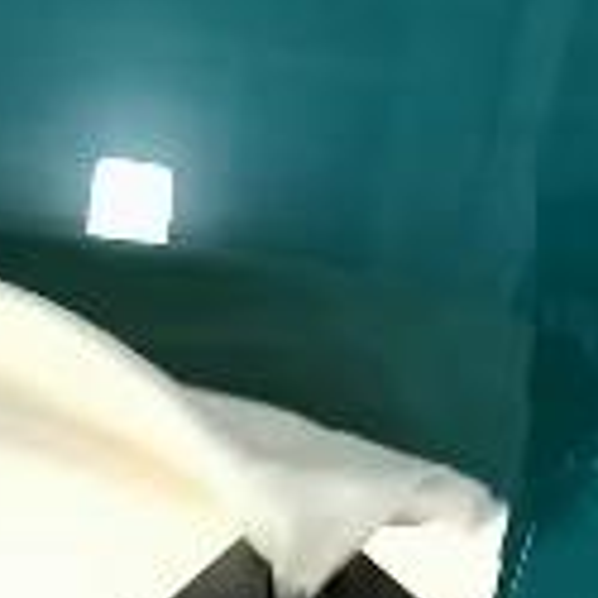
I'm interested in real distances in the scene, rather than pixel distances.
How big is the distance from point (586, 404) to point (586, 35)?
0.10 meters

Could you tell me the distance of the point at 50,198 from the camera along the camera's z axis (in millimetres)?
315

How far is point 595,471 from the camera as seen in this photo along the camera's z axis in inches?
11.57

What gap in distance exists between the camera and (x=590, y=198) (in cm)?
29.1

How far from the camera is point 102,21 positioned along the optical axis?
310 millimetres

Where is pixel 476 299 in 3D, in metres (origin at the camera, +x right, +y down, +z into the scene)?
(0.047, 0.000, 0.295)

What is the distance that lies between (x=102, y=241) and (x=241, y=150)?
4.7 centimetres

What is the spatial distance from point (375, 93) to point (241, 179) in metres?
0.04

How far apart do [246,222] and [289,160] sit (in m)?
0.02

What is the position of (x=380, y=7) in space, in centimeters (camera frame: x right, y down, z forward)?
(2.1, -7.7, 29.9)

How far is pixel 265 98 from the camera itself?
0.30 m

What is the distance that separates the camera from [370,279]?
297 mm

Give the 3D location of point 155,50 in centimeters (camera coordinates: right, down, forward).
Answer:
(-4.0, -6.9, 30.7)

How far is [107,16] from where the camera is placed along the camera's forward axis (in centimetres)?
30.9

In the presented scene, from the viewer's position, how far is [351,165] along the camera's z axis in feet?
0.99

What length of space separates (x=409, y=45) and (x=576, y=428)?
0.363ft

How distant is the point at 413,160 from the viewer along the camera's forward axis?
29.8 cm

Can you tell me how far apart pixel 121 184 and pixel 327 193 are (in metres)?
0.06
